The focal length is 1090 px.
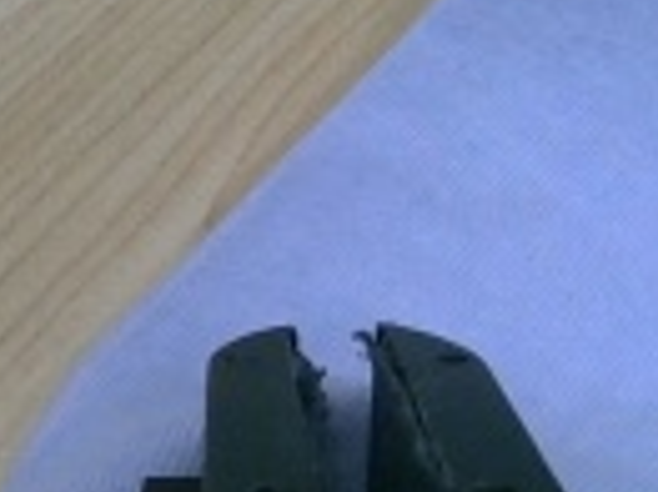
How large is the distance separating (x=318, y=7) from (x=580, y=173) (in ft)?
0.161

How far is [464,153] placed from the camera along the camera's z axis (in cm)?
12.5

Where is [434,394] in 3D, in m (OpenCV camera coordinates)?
(0.008, 0.012, 0.086)

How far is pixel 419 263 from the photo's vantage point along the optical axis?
114mm

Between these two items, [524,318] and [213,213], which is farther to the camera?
[213,213]

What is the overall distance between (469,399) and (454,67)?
0.063m

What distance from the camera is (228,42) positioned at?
5.93 inches

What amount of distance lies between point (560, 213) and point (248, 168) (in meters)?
0.041

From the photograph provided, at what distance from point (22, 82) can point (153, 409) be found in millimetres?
57

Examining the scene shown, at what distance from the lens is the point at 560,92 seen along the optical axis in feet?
0.431

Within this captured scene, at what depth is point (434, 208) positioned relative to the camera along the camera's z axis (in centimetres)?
11.9

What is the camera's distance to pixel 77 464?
0.114 m

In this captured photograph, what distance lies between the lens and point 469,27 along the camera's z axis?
0.473ft

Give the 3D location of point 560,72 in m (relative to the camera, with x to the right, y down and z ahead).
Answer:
(0.027, -0.020, 0.133)

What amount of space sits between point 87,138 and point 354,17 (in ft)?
0.133

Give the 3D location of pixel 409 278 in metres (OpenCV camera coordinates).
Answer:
(0.008, 0.004, 0.113)

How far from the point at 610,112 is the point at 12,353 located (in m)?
0.074

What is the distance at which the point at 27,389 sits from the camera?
123mm

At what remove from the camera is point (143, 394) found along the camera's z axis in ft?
0.381

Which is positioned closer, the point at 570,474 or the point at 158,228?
the point at 570,474
